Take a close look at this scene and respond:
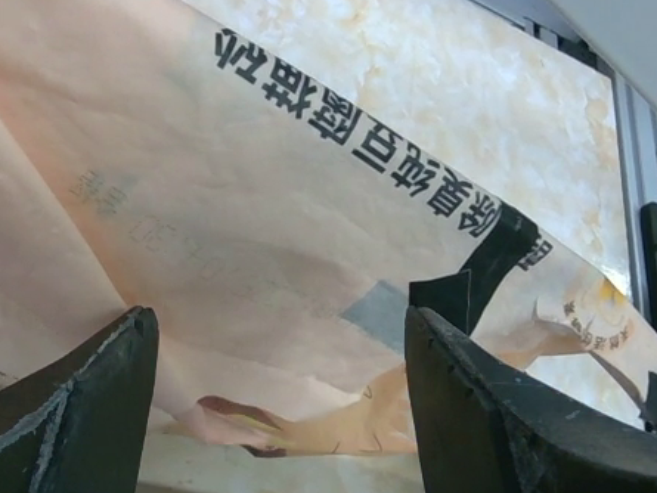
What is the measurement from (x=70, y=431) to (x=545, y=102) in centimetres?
53.9

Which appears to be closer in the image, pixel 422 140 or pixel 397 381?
pixel 397 381

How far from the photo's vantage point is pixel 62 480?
0.278 ft

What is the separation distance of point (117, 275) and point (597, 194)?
48.6 centimetres

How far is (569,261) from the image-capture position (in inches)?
7.62

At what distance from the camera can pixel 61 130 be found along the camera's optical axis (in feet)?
0.377

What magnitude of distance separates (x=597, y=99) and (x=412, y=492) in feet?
1.337

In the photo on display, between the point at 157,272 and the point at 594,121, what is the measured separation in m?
0.527

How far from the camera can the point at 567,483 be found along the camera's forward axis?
0.225 ft

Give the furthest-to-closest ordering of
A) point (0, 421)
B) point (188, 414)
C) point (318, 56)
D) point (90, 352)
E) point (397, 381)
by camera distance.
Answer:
point (318, 56), point (397, 381), point (188, 414), point (90, 352), point (0, 421)

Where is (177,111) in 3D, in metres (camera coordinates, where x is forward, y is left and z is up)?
(0.120, 0.029, 0.026)

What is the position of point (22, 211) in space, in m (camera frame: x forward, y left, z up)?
(0.115, 0.058, 0.007)

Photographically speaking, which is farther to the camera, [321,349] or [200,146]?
[321,349]

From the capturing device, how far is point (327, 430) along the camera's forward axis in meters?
0.229

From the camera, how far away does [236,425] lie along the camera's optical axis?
199 mm

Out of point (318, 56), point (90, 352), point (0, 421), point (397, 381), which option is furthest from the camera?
point (318, 56)

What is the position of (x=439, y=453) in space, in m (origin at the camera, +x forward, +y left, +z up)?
(0.121, -0.020, -0.039)

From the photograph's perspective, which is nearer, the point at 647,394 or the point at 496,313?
the point at 496,313

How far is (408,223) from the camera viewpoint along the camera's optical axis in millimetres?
156

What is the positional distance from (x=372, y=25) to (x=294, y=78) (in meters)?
0.385

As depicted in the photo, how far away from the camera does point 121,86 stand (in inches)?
4.49

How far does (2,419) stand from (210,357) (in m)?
0.096

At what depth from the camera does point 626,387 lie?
0.241m
